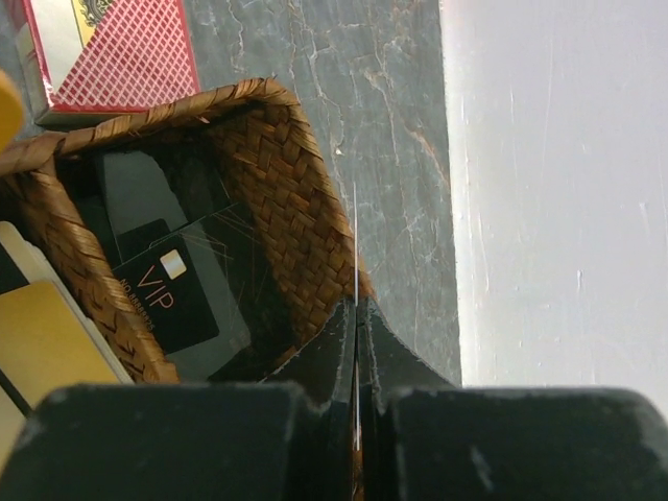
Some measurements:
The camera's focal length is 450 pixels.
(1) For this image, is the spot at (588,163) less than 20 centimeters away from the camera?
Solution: No
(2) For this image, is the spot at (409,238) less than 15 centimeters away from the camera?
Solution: No
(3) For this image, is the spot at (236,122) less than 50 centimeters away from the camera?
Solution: Yes
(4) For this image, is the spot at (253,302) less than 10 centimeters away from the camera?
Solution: No
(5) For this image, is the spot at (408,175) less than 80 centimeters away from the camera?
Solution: Yes
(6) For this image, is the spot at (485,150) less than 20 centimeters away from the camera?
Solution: No
